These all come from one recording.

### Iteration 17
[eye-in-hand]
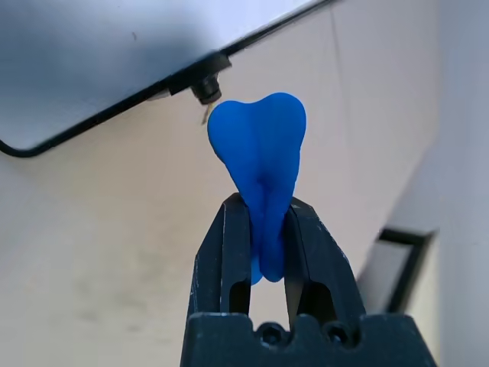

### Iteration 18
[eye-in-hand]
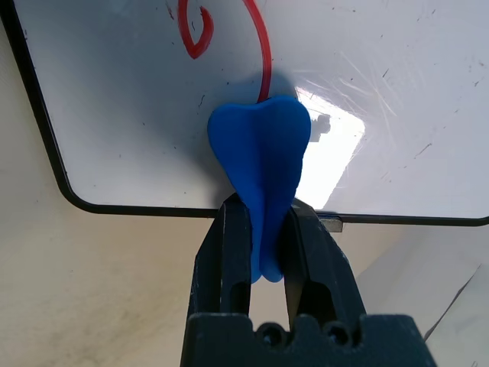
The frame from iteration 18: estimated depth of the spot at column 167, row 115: 11.2 cm.

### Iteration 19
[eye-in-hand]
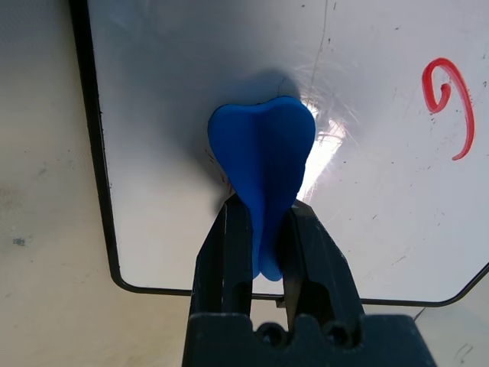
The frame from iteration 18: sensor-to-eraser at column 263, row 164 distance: 10.4 cm.

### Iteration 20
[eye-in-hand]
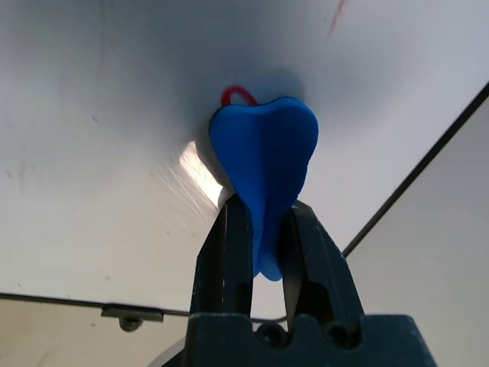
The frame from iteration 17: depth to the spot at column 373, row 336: 6.1 cm.

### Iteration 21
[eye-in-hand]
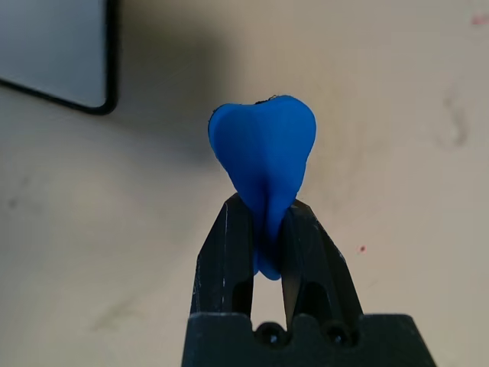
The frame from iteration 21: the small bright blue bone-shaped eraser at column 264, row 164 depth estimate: 9.5 cm.
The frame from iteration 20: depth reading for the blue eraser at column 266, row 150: 10.2 cm.
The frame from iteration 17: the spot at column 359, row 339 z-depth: 6.1 cm.
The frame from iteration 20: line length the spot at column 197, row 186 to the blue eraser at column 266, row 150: 5.1 cm.
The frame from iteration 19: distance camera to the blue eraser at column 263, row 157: 10.4 cm.
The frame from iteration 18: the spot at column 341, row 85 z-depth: 11.1 cm.
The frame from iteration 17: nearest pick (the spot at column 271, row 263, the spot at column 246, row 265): The spot at column 246, row 265.
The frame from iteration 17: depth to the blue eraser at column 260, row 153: 10.4 cm.
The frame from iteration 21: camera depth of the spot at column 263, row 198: 10.1 cm.
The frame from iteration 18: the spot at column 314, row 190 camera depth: 13.7 cm.
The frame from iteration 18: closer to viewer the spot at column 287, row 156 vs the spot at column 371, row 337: The spot at column 371, row 337.
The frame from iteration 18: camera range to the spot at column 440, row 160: 13.4 cm.
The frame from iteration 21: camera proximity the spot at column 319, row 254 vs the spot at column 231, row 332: The spot at column 231, row 332.
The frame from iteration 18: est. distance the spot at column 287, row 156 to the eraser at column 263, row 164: 0.8 cm.
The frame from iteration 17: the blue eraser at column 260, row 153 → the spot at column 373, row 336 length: 6.3 cm.
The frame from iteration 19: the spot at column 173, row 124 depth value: 11.9 cm.
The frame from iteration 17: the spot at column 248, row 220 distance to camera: 9.8 cm.
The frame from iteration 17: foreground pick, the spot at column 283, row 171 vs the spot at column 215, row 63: The spot at column 283, row 171.
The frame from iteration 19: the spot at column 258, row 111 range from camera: 9.8 cm.
